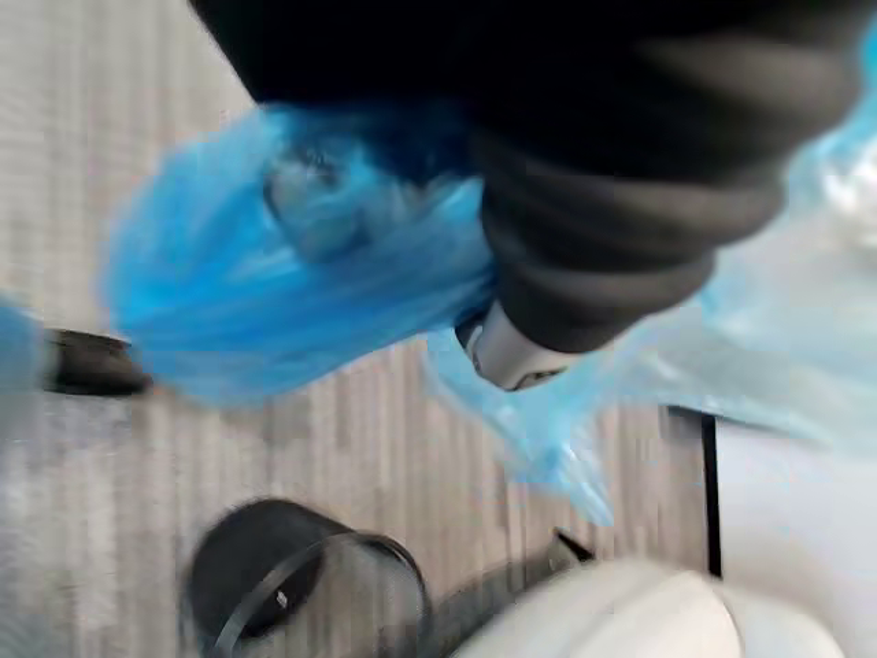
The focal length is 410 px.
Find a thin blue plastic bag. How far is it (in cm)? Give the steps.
Position in the image: (303, 240)
Edges: (247, 118), (344, 362)
Size in the image = √((344 − 247)² + (362 − 118)²) = 263 px
Real size ≈ 6.2 cm
Depth = focal length × real size ÷ size in the image = 410 × 6.2 ÷ 263 = 9.7 cm
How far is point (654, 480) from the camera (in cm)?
140.8
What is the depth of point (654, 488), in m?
1.405
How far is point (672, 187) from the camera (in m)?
0.047
